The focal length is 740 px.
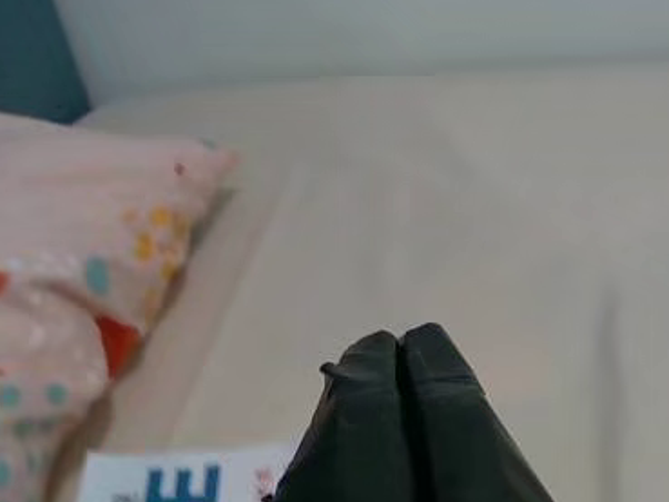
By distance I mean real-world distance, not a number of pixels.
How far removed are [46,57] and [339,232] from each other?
1.828 feet

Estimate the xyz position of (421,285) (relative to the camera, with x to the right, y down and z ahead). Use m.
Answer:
(0.063, 0.026, 0.543)

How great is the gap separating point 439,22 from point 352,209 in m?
0.327

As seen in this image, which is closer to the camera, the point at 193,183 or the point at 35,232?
the point at 35,232

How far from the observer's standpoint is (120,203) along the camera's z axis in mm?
544

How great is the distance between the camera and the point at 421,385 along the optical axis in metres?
0.083

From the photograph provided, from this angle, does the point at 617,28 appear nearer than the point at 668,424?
No

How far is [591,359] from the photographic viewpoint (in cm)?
45.0

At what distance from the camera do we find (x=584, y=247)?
21.57 inches

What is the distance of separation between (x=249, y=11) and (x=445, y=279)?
0.509 metres

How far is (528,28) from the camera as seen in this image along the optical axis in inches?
33.54

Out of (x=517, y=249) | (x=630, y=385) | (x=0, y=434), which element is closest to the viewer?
(x=0, y=434)

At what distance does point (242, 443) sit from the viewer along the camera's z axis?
43.6cm

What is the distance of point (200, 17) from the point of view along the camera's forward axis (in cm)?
92.1

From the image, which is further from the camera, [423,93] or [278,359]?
[423,93]

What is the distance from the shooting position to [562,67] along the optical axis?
2.778 feet

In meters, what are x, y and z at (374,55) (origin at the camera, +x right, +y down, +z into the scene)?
(0.048, -0.234, 0.899)

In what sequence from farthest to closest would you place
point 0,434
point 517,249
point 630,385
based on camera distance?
point 517,249 → point 630,385 → point 0,434

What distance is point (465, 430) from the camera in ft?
0.249

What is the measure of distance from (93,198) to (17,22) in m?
0.500

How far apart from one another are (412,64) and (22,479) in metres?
0.678

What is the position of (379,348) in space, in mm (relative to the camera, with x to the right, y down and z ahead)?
(6, 13, 94)

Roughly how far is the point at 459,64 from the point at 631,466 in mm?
602
